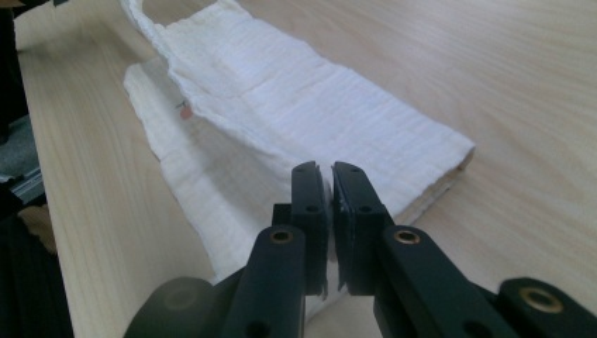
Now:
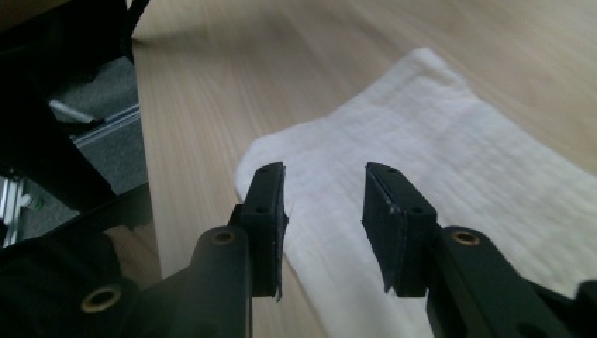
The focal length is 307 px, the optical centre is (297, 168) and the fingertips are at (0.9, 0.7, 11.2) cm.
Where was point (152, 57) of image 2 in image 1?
[38, 63]
